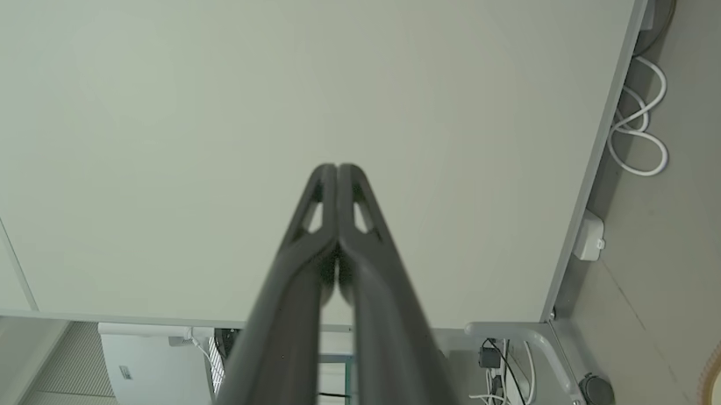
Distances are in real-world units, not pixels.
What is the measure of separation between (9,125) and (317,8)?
1.990ft

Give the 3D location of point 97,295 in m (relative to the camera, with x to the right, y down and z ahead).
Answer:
(-0.599, 0.214, 0.970)

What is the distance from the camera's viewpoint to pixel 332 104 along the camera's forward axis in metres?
0.721

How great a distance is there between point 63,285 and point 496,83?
1008mm

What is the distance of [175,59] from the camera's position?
66.9 cm

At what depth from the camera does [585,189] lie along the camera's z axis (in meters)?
0.823

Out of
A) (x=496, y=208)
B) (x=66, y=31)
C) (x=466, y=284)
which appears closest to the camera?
(x=66, y=31)

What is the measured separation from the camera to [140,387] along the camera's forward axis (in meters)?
1.508

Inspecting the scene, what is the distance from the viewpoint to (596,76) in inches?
27.58

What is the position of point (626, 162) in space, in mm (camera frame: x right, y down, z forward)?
(496, -75, 807)

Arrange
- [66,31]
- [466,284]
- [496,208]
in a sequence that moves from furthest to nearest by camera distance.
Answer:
1. [466,284]
2. [496,208]
3. [66,31]

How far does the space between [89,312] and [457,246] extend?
85.3cm

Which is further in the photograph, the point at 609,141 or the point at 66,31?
the point at 609,141

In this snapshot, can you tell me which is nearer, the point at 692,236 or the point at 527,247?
the point at 692,236

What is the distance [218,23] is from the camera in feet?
2.097

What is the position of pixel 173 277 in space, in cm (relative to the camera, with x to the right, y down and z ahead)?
(-41.0, 16.4, 94.1)

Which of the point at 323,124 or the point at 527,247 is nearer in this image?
the point at 323,124

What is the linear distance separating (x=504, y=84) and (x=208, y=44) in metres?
0.491

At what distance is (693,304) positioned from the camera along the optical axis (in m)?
0.667

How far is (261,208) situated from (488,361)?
1.006 meters

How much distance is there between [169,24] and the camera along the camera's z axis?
0.637 metres

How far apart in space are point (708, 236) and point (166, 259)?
96.0 cm

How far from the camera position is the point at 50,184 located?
0.804m
